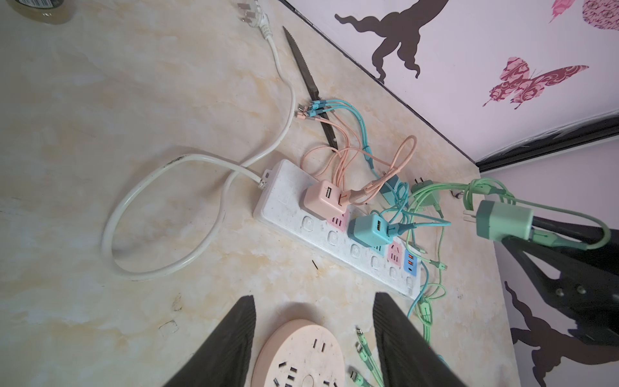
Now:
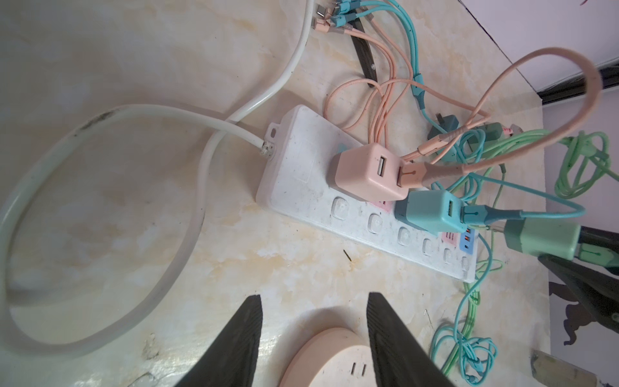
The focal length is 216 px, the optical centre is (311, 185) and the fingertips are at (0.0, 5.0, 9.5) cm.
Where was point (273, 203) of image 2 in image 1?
[264, 214]
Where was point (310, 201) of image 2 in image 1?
[287, 215]
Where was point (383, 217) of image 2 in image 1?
[339, 234]
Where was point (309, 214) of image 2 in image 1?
[287, 224]
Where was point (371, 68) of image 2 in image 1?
[333, 140]
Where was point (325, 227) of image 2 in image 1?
[297, 234]
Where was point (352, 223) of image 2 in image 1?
[316, 235]
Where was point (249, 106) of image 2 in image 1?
[253, 159]
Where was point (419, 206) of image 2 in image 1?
[360, 225]
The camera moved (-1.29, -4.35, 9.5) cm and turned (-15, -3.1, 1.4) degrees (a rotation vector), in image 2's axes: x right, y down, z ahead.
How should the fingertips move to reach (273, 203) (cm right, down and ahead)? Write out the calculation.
Same point in image 1: (264, 214)
Lens distortion: small
Corrected for the turn = (264, 214) rotated by (15, 3.1, -1.4) degrees = (276, 158)
Parallax in y = 158 - 203 = -45 px
Pixels from centre = 158 - 185 = -27 px
Depth = (focal length × move down - pixels from centre × move ahead) / parallax = (216 × (-4.35) - (-27) × 9.5) / (-45) = (-939.6 - (-256.5)) / (-45) = -683.1 / (-45) = 15.2 cm
Right of the camera = (x - centre x) × depth / focal length = (273 - 311) × 15.2 / 216 = -2.7 cm
Down from the camera = (y - centre y) × depth / focal length = (203 - 185) × 15.2 / 216 = 1.3 cm
Offset = (right, down, depth) - fingertips = (-2.7, 1.3, 15.2) - (0.0, 5.0, 9.5) = (-2.7, -3.7, 5.7) cm
Between the fingers? no
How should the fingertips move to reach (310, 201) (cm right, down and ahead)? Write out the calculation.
Same point in image 1: (287, 215)
Lens distortion: small
Corrected for the turn = (287, 215) rotated by (15, 3.1, -1.4) degrees = (299, 159)
Parallax in y = 159 - 201 = -42 px
Pixels from centre = 159 - 185 = -26 px
Depth = (focal length × move down - pixels from centre × move ahead) / parallax = (216 × (-4.35) - (-26) × 9.5) / (-42) = (-939.6 - (-247)) / (-42) = -692.6 / (-42) = 16.5 cm
Right of the camera = (x - centre x) × depth / focal length = (310 - 311) × 16.5 / 216 = -0.1 cm
Down from the camera = (y - centre y) × depth / focal length = (201 - 185) × 16.5 / 216 = 1.2 cm
Offset = (right, down, depth) - fingertips = (-0.1, 1.2, 16.5) - (0.0, 5.0, 9.5) = (-0.1, -3.8, 7.0) cm
Between the fingers? no
